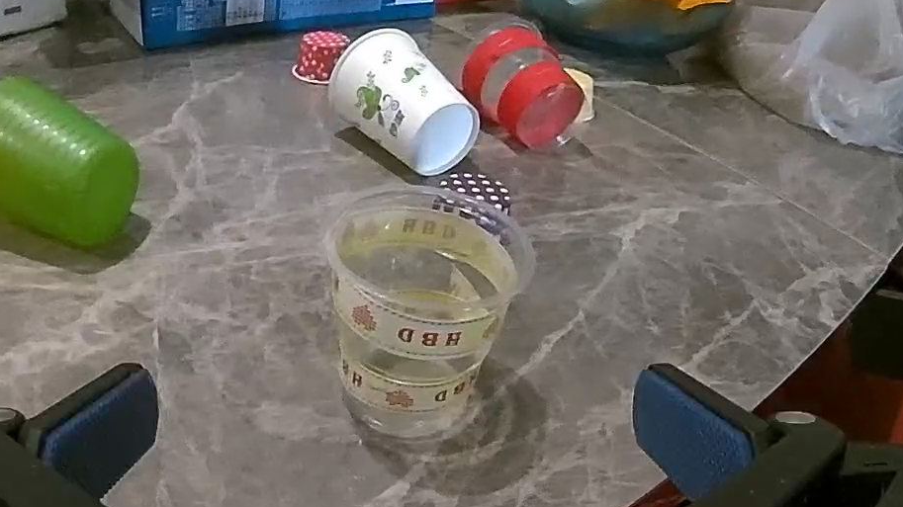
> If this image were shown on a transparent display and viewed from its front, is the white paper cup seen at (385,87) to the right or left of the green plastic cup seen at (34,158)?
Right
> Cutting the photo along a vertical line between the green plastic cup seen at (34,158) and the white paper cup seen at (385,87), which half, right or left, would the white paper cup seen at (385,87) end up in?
Right
